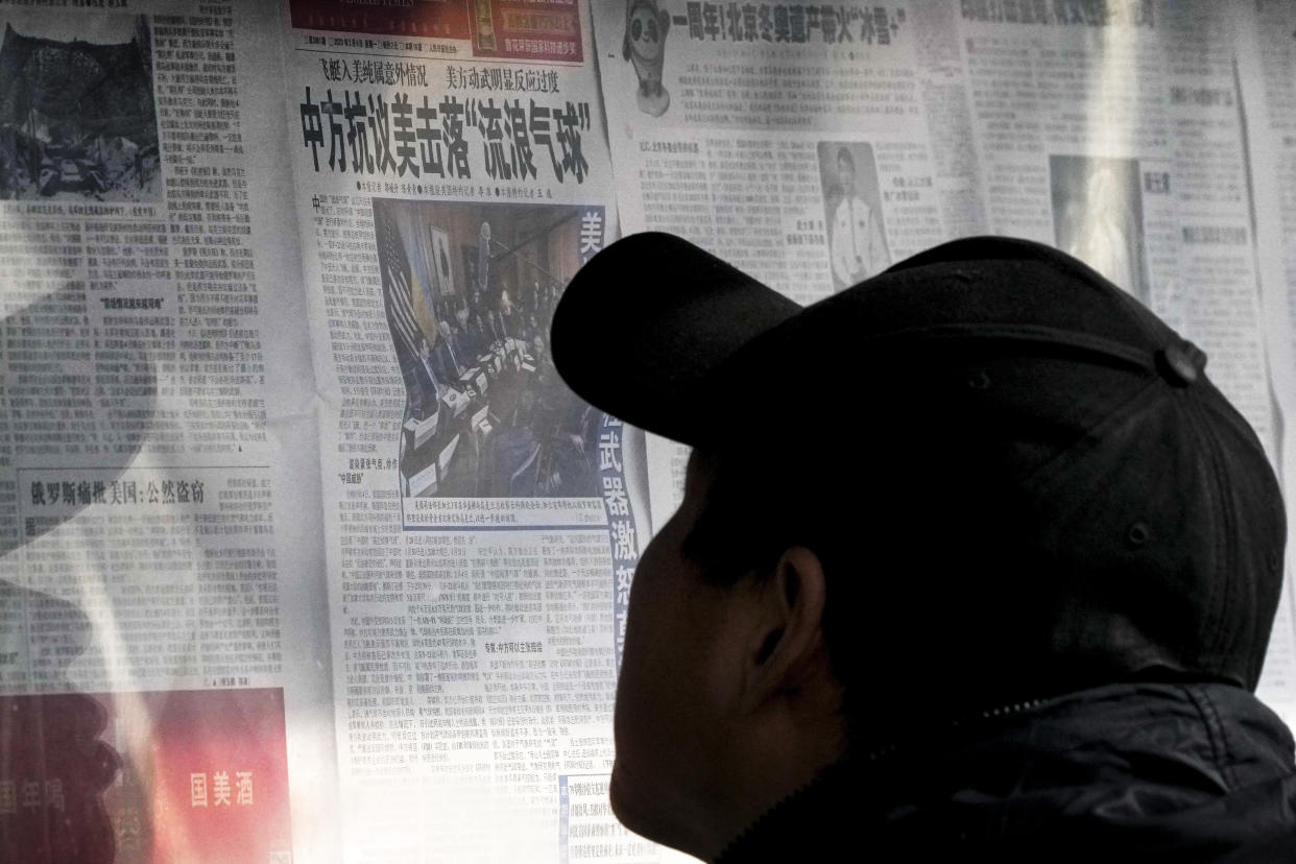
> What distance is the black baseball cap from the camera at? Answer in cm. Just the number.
68
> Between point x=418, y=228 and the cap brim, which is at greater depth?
point x=418, y=228
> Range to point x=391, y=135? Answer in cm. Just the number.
107
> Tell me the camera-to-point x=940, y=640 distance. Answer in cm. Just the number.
69
